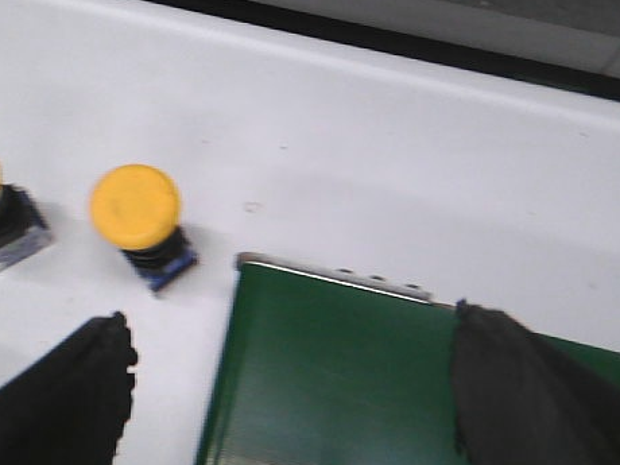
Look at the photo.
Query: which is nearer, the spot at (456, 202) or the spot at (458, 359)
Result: spot at (458, 359)
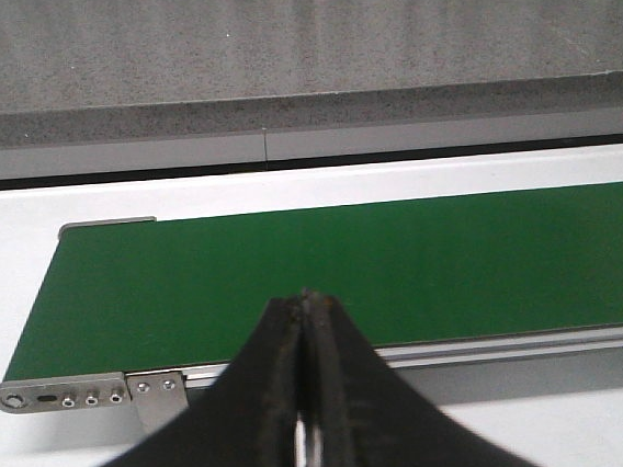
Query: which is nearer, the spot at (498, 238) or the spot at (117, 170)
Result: spot at (498, 238)
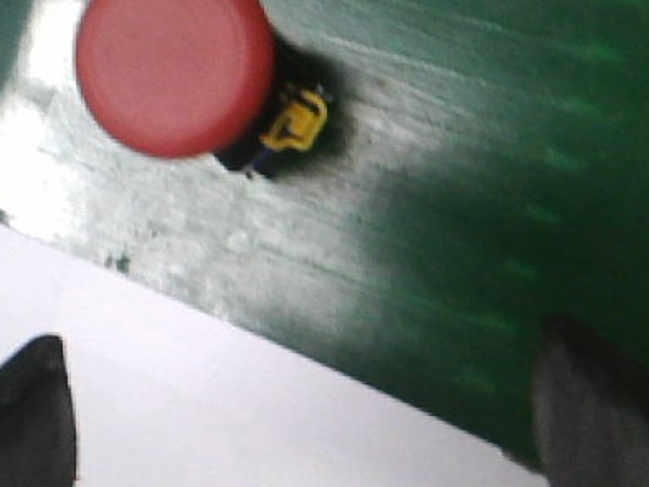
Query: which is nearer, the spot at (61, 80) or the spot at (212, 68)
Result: spot at (212, 68)
